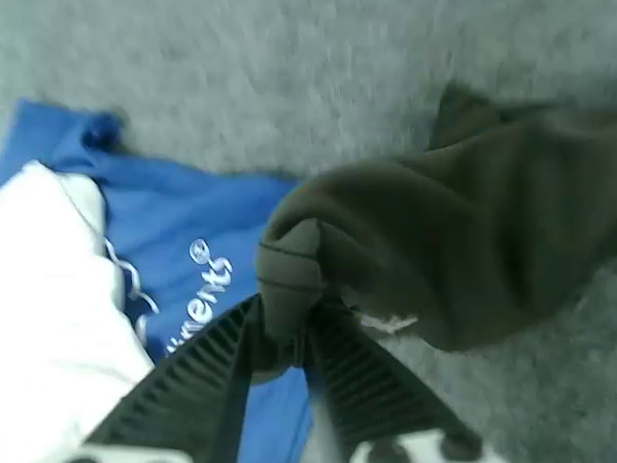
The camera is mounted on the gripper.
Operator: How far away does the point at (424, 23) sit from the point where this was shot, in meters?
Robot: Close to 0.278 m.
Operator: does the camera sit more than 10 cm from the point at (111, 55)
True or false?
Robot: true
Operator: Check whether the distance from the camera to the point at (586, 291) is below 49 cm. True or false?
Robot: true
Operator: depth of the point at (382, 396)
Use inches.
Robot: Approximately 3.6 in.
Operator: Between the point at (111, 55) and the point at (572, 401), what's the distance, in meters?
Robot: ~0.347 m
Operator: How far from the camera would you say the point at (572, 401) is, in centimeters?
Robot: 26.6 cm, roughly.
